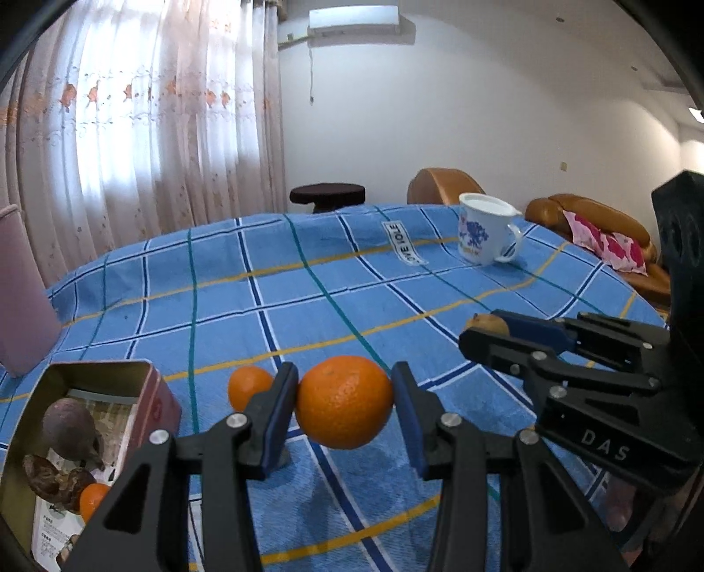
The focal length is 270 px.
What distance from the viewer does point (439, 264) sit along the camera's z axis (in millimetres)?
385

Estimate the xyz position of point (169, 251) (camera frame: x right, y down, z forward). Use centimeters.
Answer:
(-25.2, -7.2, 32.5)

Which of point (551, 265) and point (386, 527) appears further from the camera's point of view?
point (551, 265)

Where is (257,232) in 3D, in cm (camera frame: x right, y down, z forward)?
(-12.4, -9.8, 36.3)

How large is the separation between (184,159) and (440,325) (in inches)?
56.04

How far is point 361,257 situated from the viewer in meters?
0.385

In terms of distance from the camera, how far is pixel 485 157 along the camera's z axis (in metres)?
2.008

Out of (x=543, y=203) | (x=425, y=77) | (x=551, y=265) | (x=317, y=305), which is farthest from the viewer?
(x=543, y=203)

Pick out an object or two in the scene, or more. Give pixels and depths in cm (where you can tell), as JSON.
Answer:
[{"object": "wrinkled brown fruit", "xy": [55, 482]}, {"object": "dark purple fruit", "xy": [68, 429]}, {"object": "small orange", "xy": [93, 500]}, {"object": "brown sofa", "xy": [593, 216]}, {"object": "open tin box", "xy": [150, 396], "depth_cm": 13.1}, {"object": "smaller orange", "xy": [249, 387]}]

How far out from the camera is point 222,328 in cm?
25.5

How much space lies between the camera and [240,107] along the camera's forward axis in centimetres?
149.2

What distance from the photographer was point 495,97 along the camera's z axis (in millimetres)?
1672

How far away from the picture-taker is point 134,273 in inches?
11.93

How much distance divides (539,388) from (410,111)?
255.9 centimetres

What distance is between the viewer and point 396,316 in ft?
0.894

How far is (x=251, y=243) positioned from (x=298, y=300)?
0.127 m

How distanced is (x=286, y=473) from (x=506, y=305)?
0.292 meters

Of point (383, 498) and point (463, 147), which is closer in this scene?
point (383, 498)
